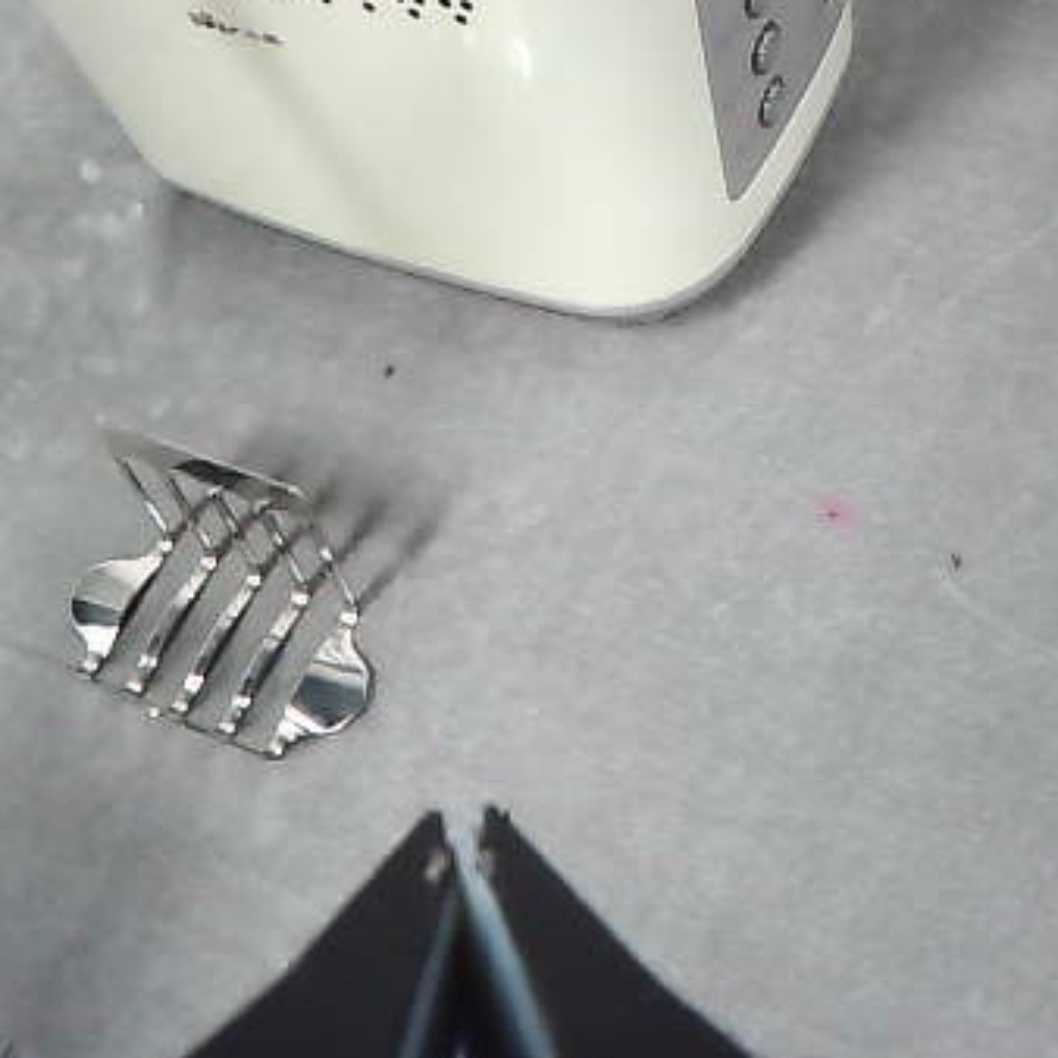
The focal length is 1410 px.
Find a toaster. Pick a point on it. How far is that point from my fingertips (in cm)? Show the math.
Where the fingertips would meet: at (474, 913), depth: about 12.3 cm
Toaster: at (524, 64), depth: about 35.1 cm
Forward = object depth - fingertip depth = 35.1 - 12.3 = 22.8 cm
Right of the fingertips: about 1.4 cm
Down from the fingertips: about -15.6 cm
Straight-line distance = sqrt(forward^2 + right^2 + down^2) = sqrt(22.8^2 + 1.4^2 + (-15.6)^2) = 27.7 cm
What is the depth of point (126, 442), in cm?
49.9
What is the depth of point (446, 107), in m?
0.380
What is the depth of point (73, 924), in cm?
43.0
